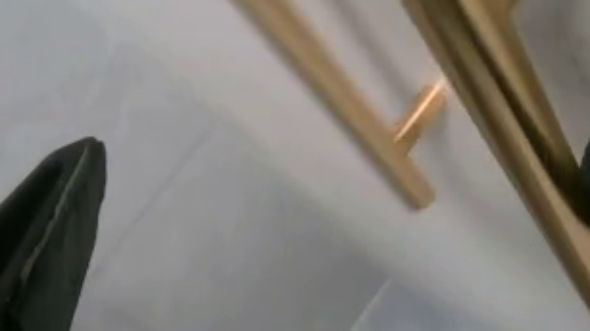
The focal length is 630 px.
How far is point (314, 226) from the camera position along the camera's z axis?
694 mm

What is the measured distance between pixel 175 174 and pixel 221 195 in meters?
0.06

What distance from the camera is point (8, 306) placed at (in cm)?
8.1

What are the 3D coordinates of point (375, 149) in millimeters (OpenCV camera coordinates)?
(24, -5, 185)

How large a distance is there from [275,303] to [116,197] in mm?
236

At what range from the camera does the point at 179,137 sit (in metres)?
0.57

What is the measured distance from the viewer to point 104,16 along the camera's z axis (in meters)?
0.49

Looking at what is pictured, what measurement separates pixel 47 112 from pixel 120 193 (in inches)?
3.93

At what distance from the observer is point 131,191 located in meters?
0.57

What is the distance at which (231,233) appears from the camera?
0.64 meters

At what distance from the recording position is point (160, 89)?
545 millimetres

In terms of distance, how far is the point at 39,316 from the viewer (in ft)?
0.29

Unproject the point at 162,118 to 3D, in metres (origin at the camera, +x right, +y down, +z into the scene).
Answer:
(-0.117, -0.042, 0.557)

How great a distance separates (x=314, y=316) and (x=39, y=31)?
0.45 m

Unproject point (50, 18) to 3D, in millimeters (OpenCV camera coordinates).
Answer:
(-187, -113, 481)

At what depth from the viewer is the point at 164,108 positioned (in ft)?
1.82
